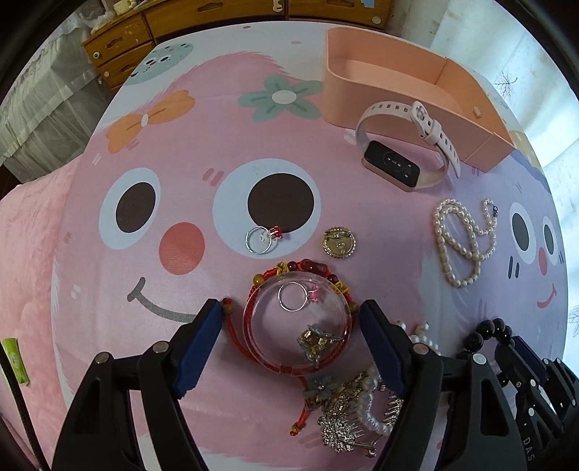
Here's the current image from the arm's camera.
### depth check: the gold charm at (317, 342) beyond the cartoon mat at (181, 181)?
no

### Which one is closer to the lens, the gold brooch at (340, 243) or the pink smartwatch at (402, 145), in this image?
gold brooch

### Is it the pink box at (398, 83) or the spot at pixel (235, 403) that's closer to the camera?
spot at pixel (235, 403)

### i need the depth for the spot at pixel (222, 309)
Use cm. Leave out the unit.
11.8

